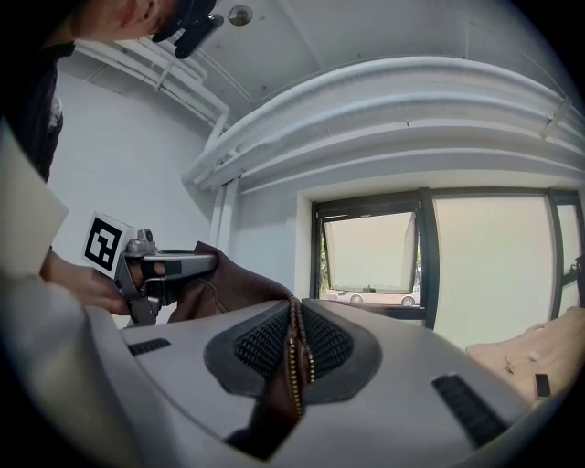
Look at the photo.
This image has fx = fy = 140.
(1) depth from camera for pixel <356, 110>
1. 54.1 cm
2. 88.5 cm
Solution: 1
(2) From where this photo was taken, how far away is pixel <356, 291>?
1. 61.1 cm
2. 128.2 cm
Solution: 2
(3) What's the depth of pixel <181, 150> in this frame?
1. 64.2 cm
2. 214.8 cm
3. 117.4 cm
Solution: 3
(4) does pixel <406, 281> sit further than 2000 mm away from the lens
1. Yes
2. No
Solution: 2
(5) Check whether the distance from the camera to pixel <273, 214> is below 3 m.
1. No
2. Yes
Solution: 2
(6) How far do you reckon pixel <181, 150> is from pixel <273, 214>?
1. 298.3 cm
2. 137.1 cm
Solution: 2
